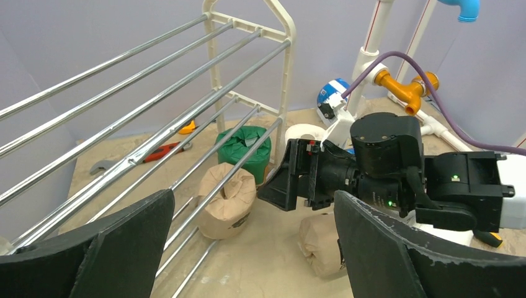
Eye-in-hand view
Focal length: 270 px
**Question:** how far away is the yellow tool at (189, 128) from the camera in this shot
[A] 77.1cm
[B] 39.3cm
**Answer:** [A] 77.1cm

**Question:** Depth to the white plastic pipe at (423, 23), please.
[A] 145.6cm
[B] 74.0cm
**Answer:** [B] 74.0cm

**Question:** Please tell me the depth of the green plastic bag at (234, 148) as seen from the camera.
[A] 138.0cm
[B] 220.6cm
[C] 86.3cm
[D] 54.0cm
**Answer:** [D] 54.0cm

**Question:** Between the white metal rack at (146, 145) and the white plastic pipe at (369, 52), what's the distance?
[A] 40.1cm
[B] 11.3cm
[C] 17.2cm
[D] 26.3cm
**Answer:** [A] 40.1cm

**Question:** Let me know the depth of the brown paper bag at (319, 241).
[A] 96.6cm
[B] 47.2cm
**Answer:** [B] 47.2cm

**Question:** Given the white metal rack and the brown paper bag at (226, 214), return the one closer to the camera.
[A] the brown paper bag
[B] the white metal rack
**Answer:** [B] the white metal rack

